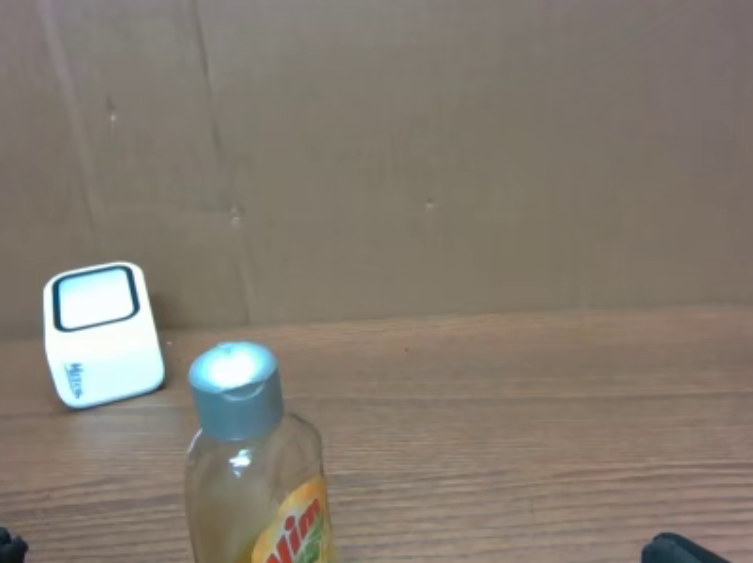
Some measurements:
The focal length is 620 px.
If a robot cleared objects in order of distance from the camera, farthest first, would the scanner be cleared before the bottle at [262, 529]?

yes

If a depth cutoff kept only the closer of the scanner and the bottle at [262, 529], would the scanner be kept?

no

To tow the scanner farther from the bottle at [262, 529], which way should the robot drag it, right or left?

left

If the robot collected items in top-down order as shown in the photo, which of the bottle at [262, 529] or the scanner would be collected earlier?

the scanner

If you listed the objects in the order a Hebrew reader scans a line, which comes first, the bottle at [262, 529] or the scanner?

the bottle

